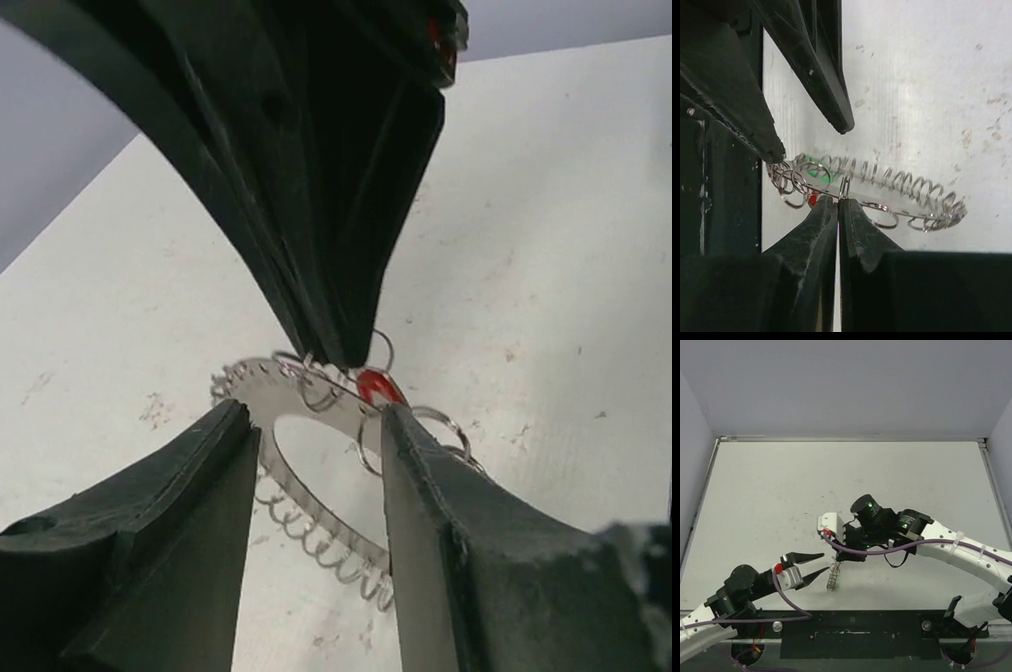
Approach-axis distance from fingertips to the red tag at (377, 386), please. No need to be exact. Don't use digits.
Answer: Two centimetres
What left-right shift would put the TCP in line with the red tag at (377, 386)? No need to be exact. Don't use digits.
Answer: Right: two centimetres
